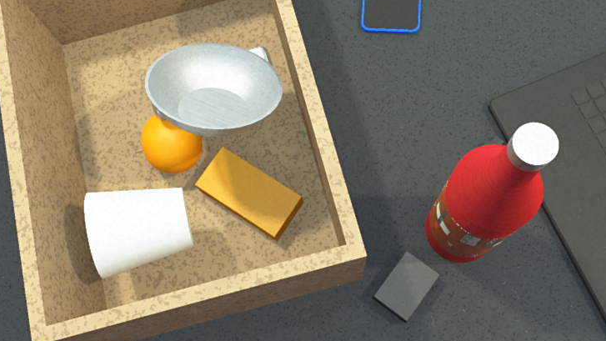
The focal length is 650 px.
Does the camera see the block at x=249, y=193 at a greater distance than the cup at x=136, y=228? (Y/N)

Y

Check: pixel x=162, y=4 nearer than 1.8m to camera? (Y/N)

Y

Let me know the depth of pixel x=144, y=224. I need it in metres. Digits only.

0.62

